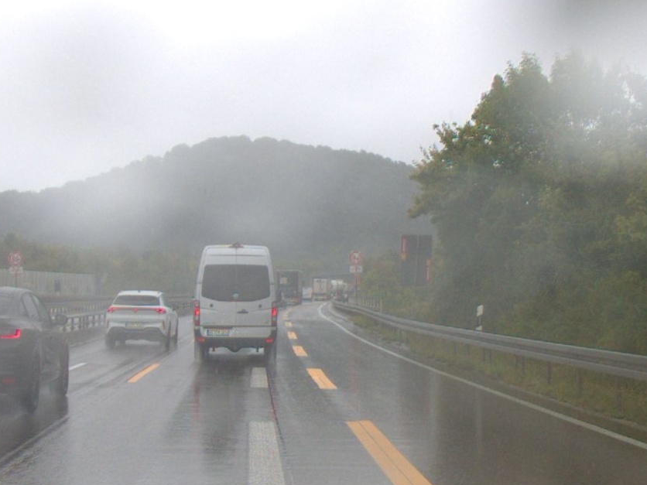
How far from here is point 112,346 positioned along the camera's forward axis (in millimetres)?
34258

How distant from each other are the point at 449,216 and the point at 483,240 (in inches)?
232

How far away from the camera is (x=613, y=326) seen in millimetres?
29817

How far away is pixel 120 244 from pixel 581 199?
1273cm

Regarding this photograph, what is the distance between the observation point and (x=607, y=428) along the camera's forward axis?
14799 mm

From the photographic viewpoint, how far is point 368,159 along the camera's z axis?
69049mm

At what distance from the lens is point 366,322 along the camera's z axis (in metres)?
57.4

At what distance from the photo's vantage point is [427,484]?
32.7ft

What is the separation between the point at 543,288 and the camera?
39.1 meters

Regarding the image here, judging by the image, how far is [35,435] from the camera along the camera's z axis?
576 inches

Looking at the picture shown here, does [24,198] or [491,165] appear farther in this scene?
[24,198]

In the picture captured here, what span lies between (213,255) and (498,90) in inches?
798

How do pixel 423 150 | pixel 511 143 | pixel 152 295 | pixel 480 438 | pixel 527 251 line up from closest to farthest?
pixel 480 438 < pixel 152 295 < pixel 527 251 < pixel 511 143 < pixel 423 150

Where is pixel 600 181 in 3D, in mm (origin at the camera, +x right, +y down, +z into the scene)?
(7232, -1512, 33010)

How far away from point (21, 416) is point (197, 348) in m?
13.8

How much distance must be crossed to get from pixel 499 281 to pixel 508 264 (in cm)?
68

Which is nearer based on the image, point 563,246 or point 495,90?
point 563,246

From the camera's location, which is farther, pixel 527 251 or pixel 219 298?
pixel 527 251

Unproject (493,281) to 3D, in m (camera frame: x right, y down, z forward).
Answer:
(6.31, 1.38, 46.68)

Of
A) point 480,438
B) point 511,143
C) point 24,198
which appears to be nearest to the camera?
point 480,438

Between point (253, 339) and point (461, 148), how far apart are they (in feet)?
78.3

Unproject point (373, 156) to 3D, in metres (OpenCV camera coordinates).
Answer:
(2.77, -4.51, 69.46)

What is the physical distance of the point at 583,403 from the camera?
18.5 metres
